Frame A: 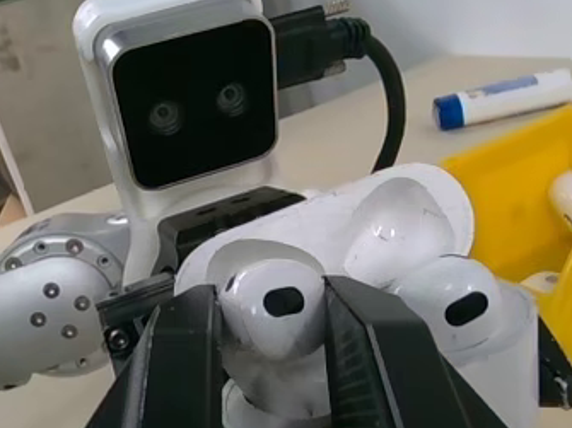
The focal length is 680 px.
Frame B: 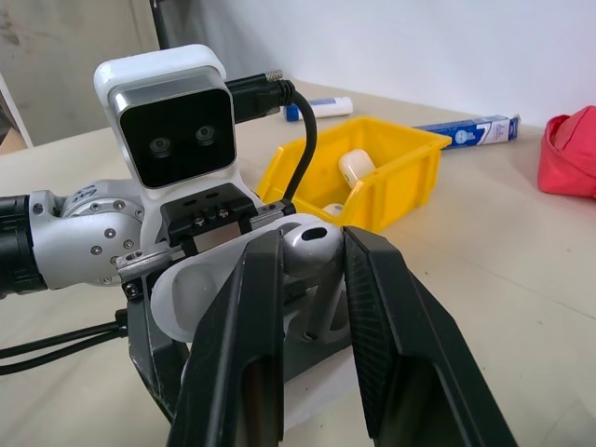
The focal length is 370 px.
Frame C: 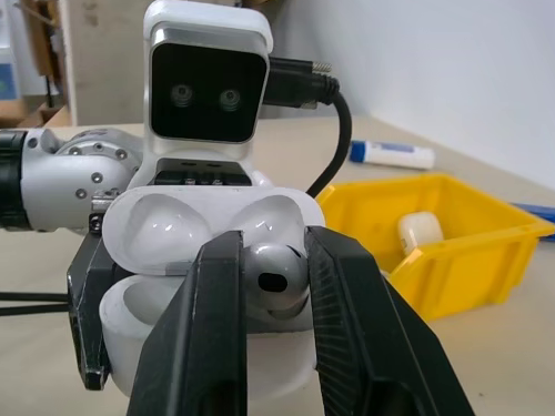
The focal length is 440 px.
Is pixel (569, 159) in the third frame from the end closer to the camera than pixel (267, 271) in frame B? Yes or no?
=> no
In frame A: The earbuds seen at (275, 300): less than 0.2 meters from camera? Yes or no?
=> yes
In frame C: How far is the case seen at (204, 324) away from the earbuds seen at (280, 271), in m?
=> roughly 0.032 meters
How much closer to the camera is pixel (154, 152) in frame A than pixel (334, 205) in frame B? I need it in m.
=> 0.225 meters
